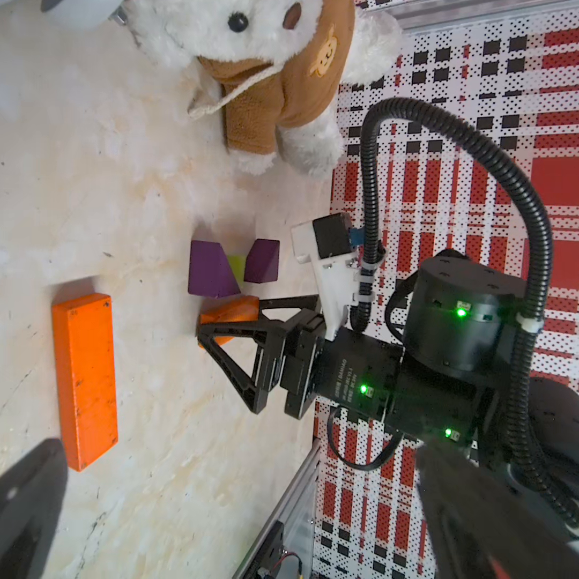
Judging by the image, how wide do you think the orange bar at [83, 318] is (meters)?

Something like 0.031 m.

